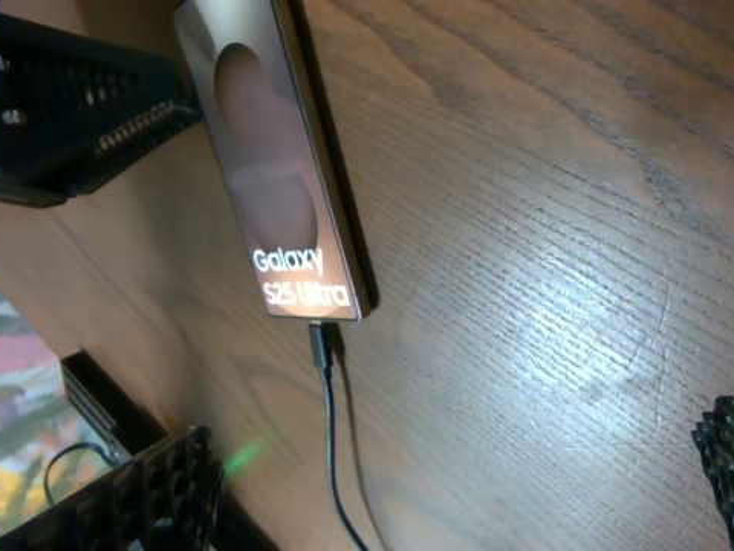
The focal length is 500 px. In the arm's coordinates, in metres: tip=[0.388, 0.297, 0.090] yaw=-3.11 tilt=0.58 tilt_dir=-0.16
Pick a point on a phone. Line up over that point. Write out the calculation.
Phone: pixel (237, 32)
Spot straight below the gripper: (593, 299)
Gap right in the picture ~ -0.161 m
Gap up in the picture ~ 0.095 m
Picture right, in the arm's axes = (cos(yaw), sin(yaw)) = (cos(-3.11), sin(-3.11)) = (-1.000, -0.032)
Picture up, in the arm's axes = (-sin(yaw), cos(yaw)) = (0.032, -1.000)
Move = gap right * picture right + gap up * picture up = -0.161 * (-1.000, -0.032) + 0.095 * (0.032, -1.000) = (0.164, -0.090) m
New position = tip + move = (0.388, 0.297) + (0.164, -0.090) = (0.552, 0.207) m
Length of the move = sqrt(0.164**2 + (-0.090)**2) = 0.187 m
Lined up before moving (within 0.02 m)? 0.187 >= 0.02, so no
